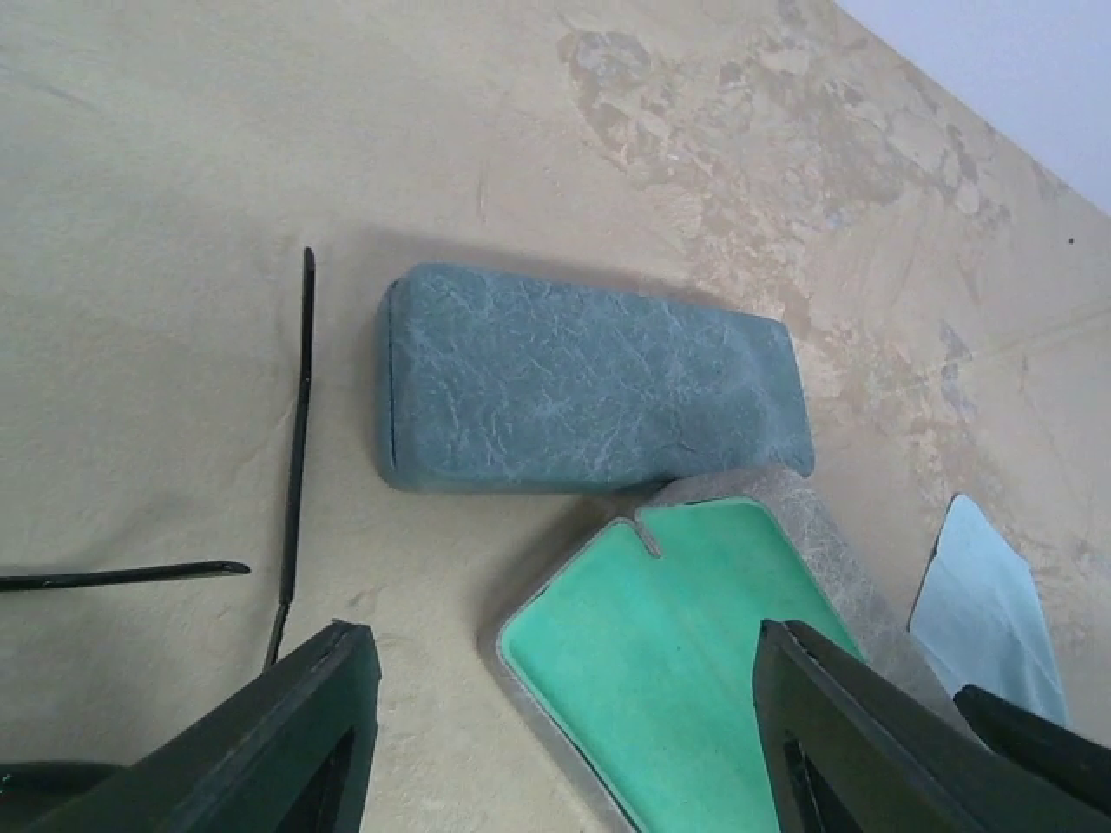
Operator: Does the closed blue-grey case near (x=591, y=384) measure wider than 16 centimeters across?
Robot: no
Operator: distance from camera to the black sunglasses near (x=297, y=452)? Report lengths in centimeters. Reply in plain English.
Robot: The distance from the camera to the black sunglasses near (x=297, y=452) is 19.4 centimeters.
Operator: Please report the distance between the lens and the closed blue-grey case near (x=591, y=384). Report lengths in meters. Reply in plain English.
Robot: In camera coordinates, the closed blue-grey case near (x=591, y=384) has a depth of 0.213 meters.
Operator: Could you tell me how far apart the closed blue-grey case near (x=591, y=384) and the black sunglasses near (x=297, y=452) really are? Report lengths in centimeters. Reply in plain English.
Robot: The straight-line distance between the closed blue-grey case near (x=591, y=384) and the black sunglasses near (x=297, y=452) is 8.9 centimeters.
